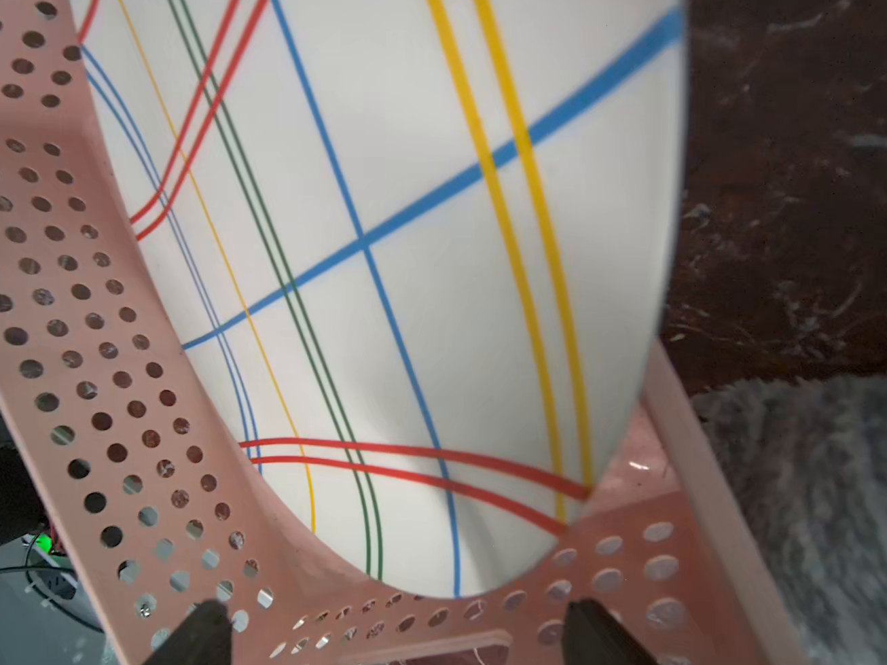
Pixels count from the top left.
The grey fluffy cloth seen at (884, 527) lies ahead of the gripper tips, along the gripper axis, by 6 mm.
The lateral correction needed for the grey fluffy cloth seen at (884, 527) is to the right.
